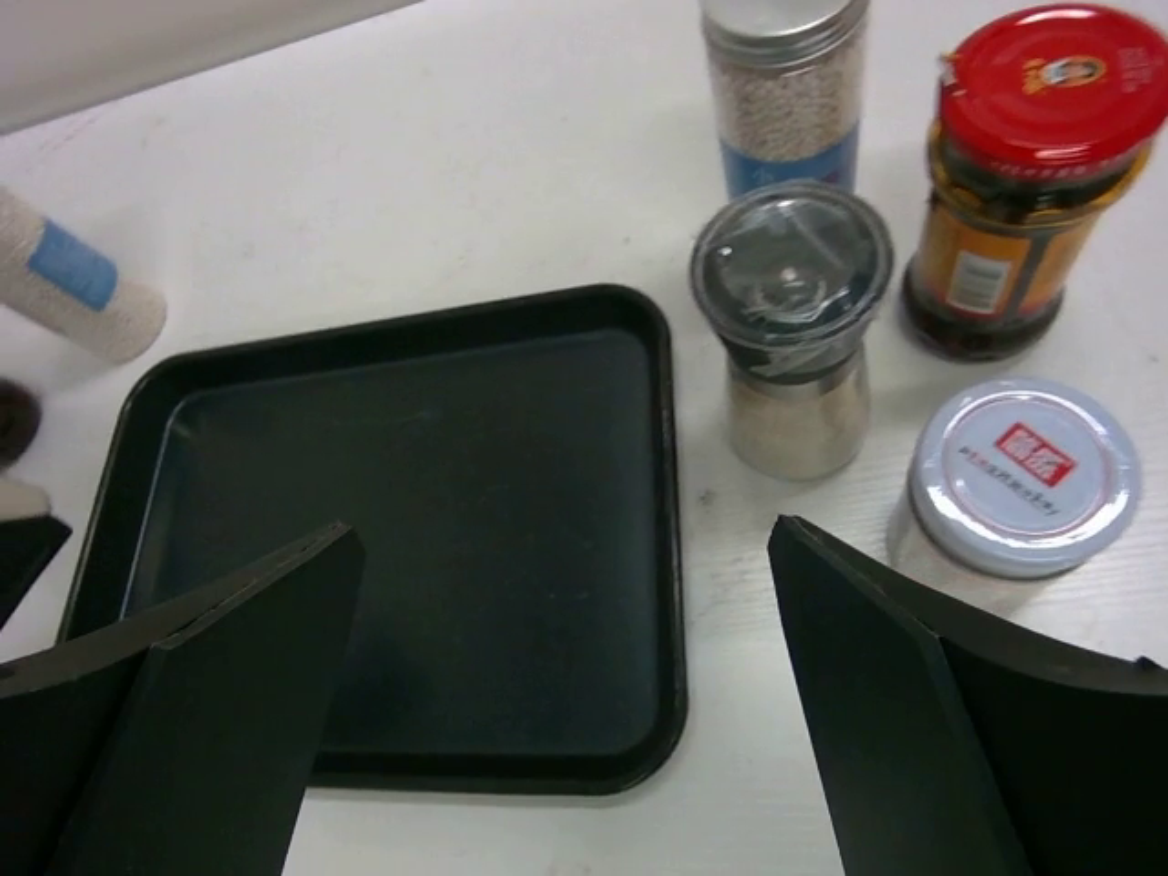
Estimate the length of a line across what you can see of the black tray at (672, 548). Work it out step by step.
Real size: about 24.1 cm
Opposite edges: (358, 325), (379, 788)
Apparent size = sqrt((379 - 358)^2 + (788 - 325)^2) = 463 px
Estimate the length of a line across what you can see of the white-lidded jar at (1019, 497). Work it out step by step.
Real size: about 6.1 cm
Opposite edges: (997, 573), (1053, 386)
Apparent size = sqrt((1053 - 997)^2 + (573 - 386)^2) = 195 px
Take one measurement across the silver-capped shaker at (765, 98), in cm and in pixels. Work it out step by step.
Real size: about 5.5 cm
Opposite edges: (714, 98), (860, 98)
Apparent size = 860 - 714 = 146 px
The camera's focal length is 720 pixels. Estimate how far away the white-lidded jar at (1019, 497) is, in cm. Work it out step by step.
Distance = focal length * real size / apparent size = 720 * 6.1 / 195 = 22.5 cm
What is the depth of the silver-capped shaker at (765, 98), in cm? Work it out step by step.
Distance = focal length * real size / apparent size = 720 * 5.5 / 146 = 27.1 cm
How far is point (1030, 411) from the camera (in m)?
0.219
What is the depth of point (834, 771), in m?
0.112
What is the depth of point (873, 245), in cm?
21.6
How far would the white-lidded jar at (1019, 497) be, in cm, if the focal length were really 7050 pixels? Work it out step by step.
Distance = focal length * real size / apparent size = 7050 * 6.1 / 195 = 220.5 cm
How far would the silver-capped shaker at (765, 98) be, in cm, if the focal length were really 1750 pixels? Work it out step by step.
Distance = focal length * real size / apparent size = 1750 * 5.5 / 146 = 65.9 cm
